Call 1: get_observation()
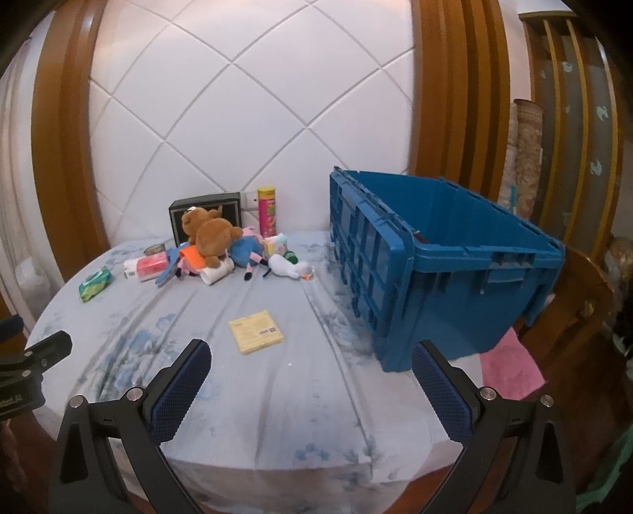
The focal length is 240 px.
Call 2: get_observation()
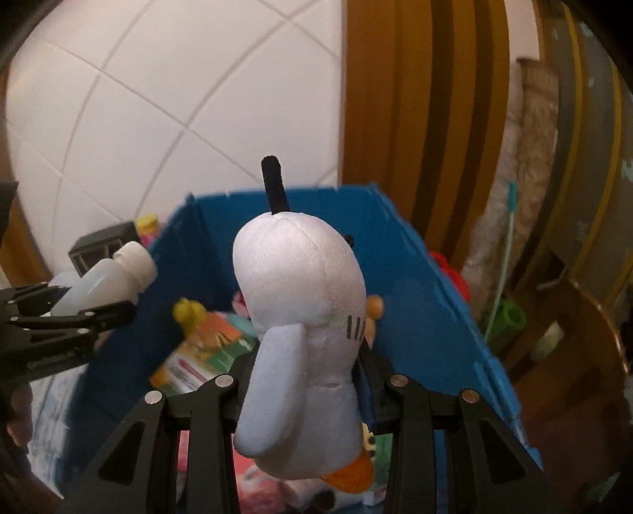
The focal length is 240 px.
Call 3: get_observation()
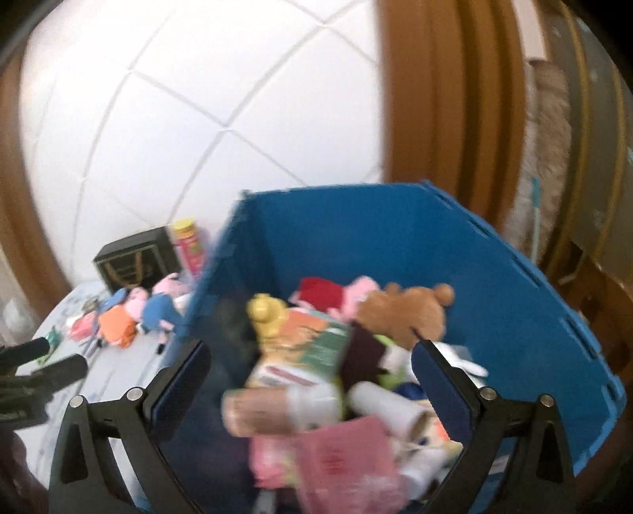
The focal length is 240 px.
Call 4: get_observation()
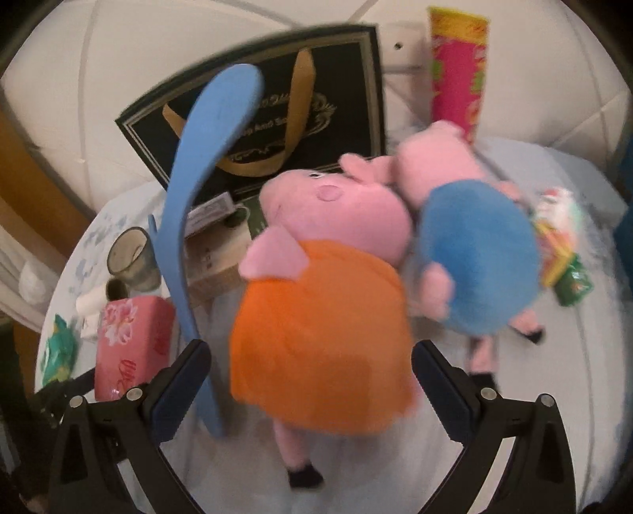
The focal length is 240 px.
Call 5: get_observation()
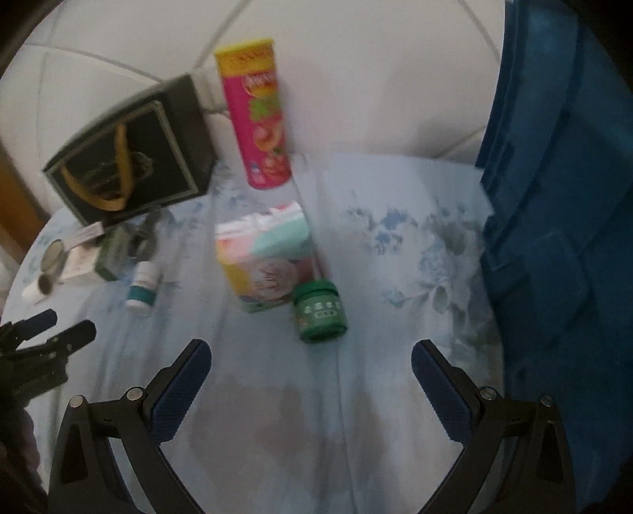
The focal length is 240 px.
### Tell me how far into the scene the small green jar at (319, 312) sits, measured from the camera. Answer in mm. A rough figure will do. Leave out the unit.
191

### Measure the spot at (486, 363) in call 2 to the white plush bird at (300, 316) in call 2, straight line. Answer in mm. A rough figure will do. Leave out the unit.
193

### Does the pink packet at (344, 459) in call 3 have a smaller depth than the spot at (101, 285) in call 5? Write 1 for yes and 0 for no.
1

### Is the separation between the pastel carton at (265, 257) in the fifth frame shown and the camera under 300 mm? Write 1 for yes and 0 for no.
1

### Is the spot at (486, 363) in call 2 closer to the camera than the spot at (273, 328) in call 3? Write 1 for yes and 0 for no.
1

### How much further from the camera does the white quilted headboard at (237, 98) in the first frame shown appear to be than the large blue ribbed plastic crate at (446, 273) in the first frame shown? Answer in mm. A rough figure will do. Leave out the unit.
456

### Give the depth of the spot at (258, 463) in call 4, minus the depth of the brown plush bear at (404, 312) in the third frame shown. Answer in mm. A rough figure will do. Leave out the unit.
-255

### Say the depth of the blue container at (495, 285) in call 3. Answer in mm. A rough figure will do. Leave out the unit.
269

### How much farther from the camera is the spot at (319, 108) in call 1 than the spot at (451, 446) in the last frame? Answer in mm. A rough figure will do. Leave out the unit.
653

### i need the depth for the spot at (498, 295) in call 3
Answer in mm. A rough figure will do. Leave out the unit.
263

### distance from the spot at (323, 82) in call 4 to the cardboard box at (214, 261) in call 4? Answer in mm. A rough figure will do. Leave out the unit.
197

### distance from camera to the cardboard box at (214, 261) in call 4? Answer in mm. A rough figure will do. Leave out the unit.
213

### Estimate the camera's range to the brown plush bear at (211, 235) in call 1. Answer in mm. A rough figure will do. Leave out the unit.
651

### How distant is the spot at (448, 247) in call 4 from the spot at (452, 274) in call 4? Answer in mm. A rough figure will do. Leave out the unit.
15

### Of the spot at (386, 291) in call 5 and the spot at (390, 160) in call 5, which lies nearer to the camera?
spot at (386, 291) in call 5

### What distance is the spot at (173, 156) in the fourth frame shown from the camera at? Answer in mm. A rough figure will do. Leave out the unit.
221

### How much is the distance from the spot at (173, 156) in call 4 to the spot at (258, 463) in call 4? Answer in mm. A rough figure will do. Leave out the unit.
313

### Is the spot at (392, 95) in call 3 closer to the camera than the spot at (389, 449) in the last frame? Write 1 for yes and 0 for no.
0

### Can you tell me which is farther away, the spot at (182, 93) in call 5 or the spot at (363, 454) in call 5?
spot at (182, 93) in call 5

